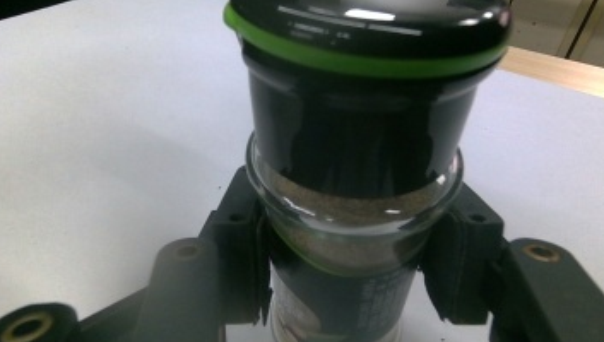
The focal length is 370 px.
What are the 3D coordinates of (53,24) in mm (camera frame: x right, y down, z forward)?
(-221, -131, 331)

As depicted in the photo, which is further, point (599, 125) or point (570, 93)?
point (570, 93)

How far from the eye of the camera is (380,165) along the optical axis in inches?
1.95

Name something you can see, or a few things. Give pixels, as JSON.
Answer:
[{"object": "small clear glass jar", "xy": [356, 219]}]

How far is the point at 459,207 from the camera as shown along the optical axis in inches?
2.81

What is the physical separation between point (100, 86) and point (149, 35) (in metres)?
0.086

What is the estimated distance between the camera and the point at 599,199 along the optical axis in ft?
0.543

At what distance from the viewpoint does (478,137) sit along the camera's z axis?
200 millimetres

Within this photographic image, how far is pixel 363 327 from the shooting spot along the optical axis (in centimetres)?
7.8

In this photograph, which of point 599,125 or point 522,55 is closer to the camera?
point 599,125

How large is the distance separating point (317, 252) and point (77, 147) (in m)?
0.185

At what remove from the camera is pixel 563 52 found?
112.9cm

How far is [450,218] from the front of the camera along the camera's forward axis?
0.232ft

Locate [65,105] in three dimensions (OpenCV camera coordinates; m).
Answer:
(-0.146, -0.041, 0.231)

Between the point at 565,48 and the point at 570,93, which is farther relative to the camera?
the point at 565,48

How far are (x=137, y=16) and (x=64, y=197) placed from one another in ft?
0.768

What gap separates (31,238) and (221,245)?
130 millimetres

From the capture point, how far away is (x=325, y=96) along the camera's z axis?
42 millimetres
